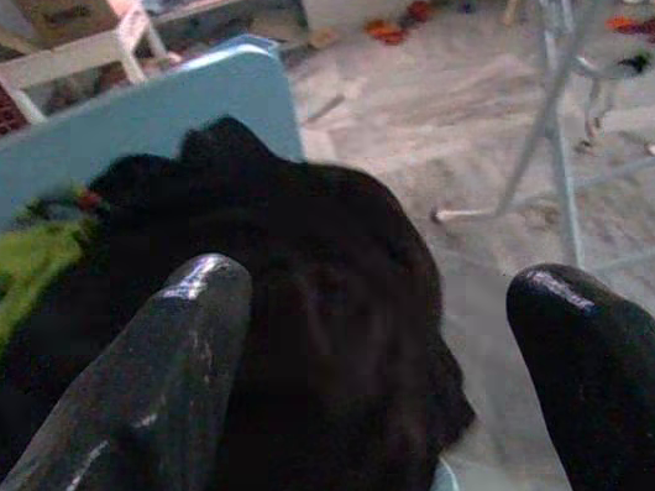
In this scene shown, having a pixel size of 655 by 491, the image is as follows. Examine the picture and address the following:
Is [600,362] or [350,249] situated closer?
[600,362]

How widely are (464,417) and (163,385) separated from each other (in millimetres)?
269

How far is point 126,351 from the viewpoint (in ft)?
0.217

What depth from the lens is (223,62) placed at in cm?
47.2

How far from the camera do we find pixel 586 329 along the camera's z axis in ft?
0.239

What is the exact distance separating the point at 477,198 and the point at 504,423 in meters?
0.589

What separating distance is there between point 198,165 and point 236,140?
3.4cm

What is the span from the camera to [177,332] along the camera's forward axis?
6.9cm

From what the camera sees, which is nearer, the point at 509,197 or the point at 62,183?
the point at 62,183

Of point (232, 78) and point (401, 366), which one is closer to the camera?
point (401, 366)

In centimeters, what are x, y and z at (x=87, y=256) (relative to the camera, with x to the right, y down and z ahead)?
(-15.9, 0.8, 34.0)

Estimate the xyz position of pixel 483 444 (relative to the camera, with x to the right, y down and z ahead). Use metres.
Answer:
(0.250, 0.318, 0.783)

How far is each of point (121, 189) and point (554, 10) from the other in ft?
2.039

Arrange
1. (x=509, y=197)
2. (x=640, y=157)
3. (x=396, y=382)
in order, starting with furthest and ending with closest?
(x=640, y=157) > (x=509, y=197) > (x=396, y=382)

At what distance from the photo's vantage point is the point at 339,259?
0.858 feet

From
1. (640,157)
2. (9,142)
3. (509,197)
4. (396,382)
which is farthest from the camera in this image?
(640,157)

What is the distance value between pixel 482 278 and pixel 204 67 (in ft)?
2.415

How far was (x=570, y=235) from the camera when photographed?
77.2cm

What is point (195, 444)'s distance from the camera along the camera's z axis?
68 millimetres

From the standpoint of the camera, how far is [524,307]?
0.313 feet

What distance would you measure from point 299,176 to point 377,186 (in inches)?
1.96

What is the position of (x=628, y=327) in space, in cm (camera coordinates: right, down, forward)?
(4.3, 1.2, 6.9)

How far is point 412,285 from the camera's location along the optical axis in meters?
0.268
